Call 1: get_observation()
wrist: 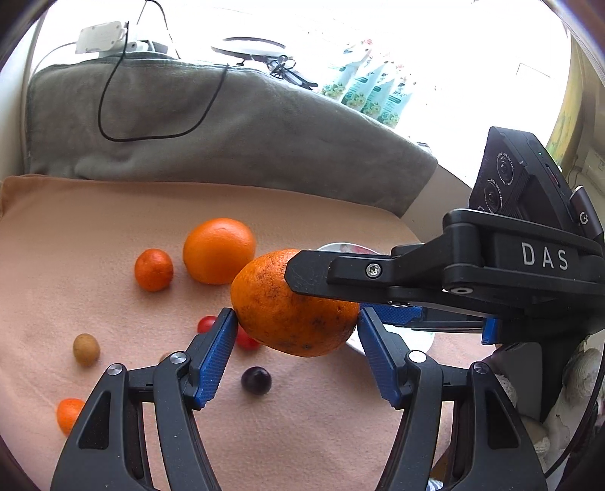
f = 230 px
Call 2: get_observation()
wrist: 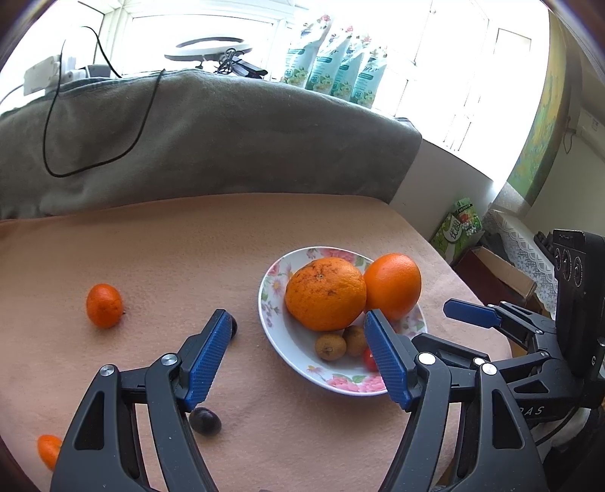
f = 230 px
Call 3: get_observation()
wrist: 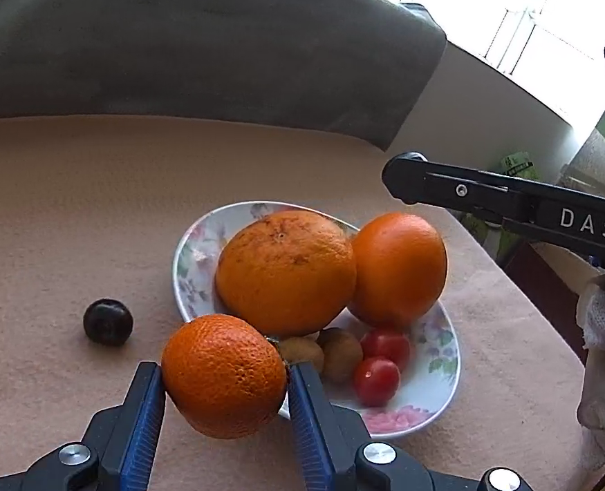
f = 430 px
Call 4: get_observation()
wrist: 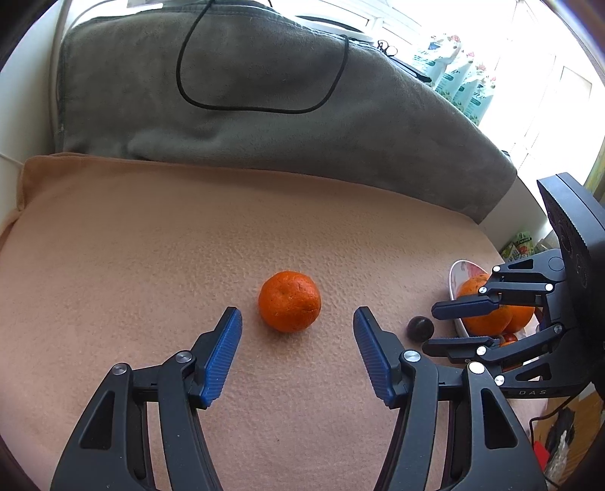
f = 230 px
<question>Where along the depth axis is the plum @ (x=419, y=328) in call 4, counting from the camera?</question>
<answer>About 169 mm.</answer>
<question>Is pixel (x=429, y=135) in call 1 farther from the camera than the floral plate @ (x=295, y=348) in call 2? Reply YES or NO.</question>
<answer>YES.</answer>
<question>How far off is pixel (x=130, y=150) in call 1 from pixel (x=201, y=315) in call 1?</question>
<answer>About 250 mm.</answer>
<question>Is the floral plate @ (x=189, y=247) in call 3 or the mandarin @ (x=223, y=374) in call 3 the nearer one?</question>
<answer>The mandarin.</answer>
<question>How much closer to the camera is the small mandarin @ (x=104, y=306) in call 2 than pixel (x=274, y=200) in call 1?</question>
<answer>227 mm.</answer>
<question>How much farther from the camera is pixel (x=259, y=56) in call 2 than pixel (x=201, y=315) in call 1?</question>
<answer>417 mm.</answer>
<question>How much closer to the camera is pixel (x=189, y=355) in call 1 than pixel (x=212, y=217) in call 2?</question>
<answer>233 mm.</answer>
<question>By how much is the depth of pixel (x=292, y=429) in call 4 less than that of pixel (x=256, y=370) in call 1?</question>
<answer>50 mm.</answer>
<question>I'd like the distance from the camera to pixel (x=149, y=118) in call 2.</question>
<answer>About 206 mm.</answer>
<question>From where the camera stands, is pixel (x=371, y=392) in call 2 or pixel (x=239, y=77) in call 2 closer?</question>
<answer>Pixel (x=371, y=392) in call 2.</answer>
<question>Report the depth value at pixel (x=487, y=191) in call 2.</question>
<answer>About 720 mm.</answer>
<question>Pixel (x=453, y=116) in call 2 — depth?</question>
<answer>About 1325 mm.</answer>
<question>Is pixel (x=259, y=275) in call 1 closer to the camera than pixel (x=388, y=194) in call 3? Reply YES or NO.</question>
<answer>YES.</answer>
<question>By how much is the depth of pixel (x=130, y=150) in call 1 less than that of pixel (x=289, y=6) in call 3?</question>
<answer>105 mm.</answer>
